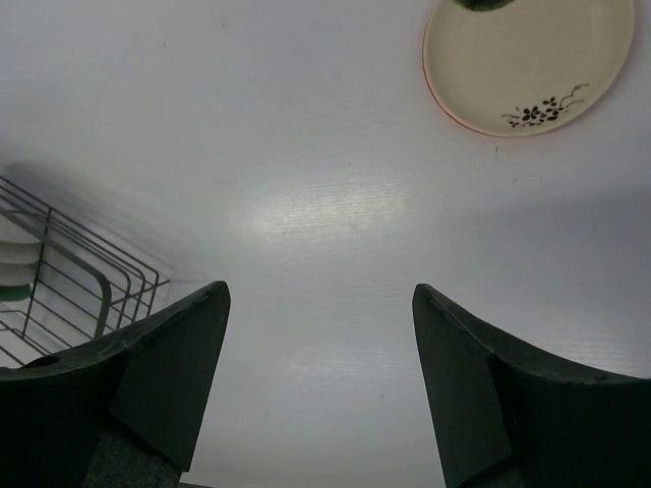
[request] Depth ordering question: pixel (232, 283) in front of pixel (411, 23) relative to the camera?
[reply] No.
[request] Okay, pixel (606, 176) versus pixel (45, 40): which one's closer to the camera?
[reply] Pixel (606, 176) is closest.
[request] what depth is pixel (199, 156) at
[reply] Approximately 458 mm.
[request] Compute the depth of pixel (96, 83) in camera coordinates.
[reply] 499 mm from the camera.
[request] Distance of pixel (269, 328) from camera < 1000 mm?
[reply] Yes.
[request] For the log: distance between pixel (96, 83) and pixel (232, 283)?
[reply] I'd say 310 mm.
